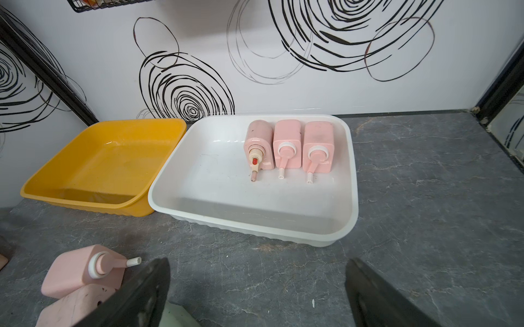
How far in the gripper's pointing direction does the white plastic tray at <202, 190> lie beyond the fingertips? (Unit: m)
Roughly 0.274 meters
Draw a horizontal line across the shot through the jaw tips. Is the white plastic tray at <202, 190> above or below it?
Above
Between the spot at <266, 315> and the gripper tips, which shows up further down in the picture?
The spot at <266, 315>
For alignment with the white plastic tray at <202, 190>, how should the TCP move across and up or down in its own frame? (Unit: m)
Left: 0.122 meters, down: 0.144 meters
